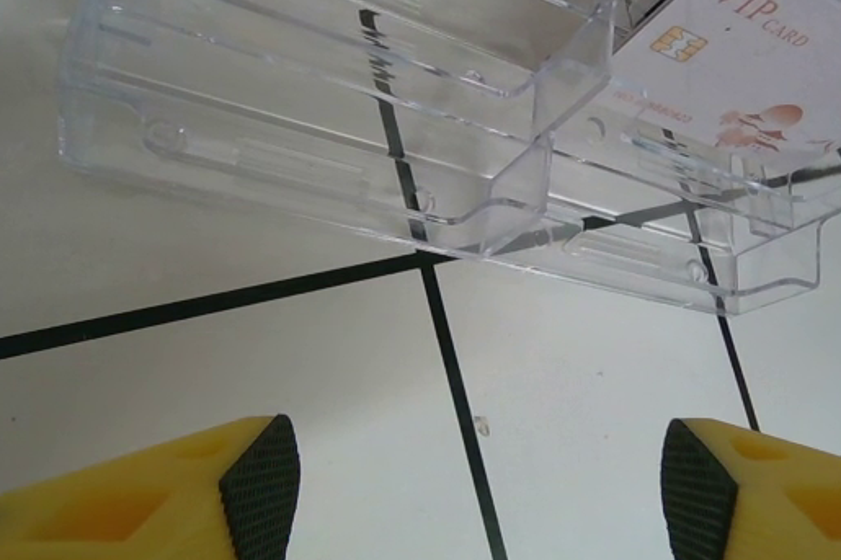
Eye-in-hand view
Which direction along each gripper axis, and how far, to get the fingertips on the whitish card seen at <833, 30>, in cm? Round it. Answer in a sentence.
The fingertips will meet the whitish card seen at <833, 30> after a gripper-frame move of 8 cm to the right, 4 cm up and 9 cm forward.
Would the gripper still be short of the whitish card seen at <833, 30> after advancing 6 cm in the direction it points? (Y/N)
Y.
